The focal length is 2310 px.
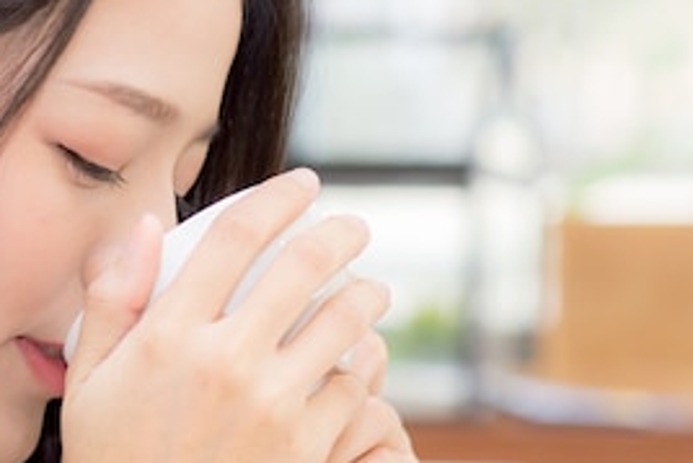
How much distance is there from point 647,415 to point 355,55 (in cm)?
66

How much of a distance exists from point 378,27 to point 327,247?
6.46 ft

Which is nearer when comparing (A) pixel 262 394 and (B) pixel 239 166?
(A) pixel 262 394

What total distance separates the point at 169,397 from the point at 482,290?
1.77 metres

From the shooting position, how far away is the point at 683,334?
2565 millimetres

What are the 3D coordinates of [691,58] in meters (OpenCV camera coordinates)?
(0.44, -0.22, 2.93)

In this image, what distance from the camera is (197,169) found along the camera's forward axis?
103cm

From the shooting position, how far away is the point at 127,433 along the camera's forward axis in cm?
86

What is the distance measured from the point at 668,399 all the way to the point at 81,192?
5.63 ft

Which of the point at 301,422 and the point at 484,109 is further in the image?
the point at 484,109

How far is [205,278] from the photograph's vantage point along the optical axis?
2.91 feet

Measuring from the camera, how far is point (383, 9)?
2970 millimetres

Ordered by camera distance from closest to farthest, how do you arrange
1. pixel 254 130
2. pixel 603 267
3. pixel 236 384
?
1. pixel 236 384
2. pixel 254 130
3. pixel 603 267

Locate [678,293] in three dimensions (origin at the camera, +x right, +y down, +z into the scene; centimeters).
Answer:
(37, 7, 257)

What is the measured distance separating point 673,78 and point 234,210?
2.07 meters

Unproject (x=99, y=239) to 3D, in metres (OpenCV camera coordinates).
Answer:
(-0.10, 0.00, 0.95)

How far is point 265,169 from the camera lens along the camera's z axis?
3.85ft

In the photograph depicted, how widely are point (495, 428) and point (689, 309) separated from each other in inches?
10.0

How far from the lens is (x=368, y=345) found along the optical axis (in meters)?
0.96

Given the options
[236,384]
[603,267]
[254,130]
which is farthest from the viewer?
[603,267]

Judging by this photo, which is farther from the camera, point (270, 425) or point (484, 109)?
point (484, 109)

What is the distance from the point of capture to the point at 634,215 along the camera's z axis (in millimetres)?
2674

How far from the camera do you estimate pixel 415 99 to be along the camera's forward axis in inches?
116
